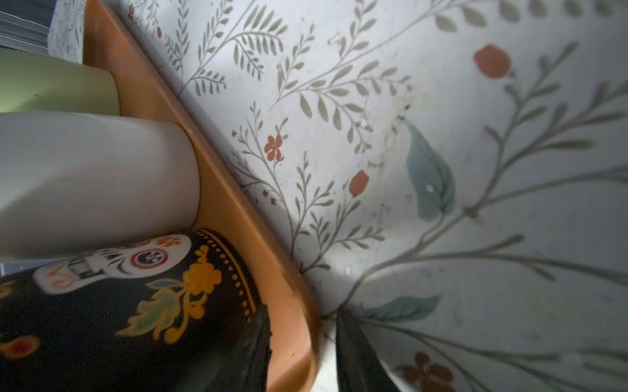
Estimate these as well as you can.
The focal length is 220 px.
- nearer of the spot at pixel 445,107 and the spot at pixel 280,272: the spot at pixel 445,107
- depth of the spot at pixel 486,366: 6.7 centimeters
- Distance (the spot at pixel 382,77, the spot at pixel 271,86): 5.5 centimeters
